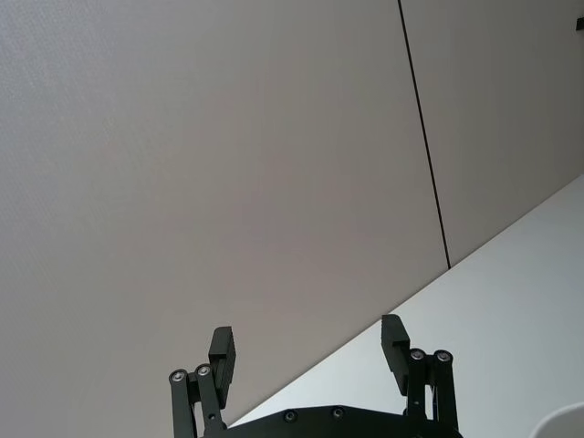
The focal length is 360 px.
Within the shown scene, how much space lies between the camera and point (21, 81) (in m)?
0.245

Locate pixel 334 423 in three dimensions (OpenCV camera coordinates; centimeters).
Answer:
(1.4, 7.4, 12.5)

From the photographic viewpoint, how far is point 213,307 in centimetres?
33.0

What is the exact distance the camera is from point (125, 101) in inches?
10.91

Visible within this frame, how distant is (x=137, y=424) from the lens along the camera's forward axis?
30.7cm

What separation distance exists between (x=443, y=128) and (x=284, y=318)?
30.9 centimetres

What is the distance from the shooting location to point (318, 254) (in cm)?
38.3

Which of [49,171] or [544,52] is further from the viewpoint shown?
[544,52]

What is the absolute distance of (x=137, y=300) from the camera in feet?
0.975

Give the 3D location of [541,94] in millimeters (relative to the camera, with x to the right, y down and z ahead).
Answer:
(391, -188, 561)

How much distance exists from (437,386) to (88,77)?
0.973 feet

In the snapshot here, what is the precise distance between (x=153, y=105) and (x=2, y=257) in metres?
0.154

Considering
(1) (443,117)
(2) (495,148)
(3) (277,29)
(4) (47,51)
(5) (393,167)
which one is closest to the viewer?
(4) (47,51)

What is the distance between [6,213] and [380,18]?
391 millimetres

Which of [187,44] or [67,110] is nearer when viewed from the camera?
[67,110]

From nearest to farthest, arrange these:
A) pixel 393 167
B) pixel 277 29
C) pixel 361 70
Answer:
pixel 277 29 → pixel 361 70 → pixel 393 167

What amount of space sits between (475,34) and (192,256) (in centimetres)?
45.6

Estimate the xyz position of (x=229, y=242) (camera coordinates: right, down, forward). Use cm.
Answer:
(-5.9, 2.6, 33.2)

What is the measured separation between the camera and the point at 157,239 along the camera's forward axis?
30.0cm

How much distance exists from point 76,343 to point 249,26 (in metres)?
0.301

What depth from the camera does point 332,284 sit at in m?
0.396

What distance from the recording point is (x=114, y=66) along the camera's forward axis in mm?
271

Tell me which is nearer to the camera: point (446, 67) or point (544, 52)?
point (446, 67)
